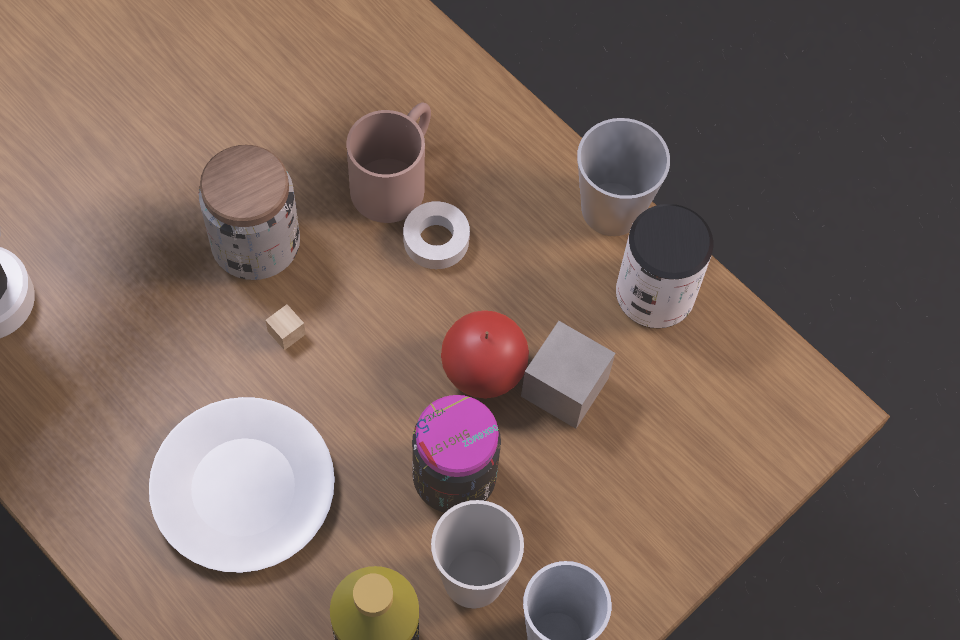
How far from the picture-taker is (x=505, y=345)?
1407 mm

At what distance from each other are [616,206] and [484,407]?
244 mm

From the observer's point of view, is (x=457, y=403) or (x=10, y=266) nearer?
(x=457, y=403)

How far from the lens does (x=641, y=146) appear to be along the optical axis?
4.912 ft

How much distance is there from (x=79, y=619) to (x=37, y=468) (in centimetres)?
62.0

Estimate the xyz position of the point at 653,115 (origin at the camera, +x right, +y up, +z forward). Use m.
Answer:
(0.248, 0.292, 2.315)

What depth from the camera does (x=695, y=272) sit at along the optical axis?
1.401m

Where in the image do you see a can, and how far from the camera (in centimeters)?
[663,265], 139.9 centimeters

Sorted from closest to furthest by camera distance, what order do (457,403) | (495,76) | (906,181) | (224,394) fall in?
(457,403) → (224,394) → (495,76) → (906,181)

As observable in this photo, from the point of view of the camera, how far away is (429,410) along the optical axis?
1338mm

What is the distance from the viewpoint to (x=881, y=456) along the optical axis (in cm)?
210.8

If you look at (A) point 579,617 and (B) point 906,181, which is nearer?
(A) point 579,617

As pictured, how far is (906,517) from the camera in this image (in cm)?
207.4

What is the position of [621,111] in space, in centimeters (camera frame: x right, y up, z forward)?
(20.2, 29.8, 231.6)

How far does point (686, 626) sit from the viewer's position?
200.4 centimetres

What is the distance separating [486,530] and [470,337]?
17.0cm

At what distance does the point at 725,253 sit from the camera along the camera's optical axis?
222.5 centimetres

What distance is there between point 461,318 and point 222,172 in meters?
0.245
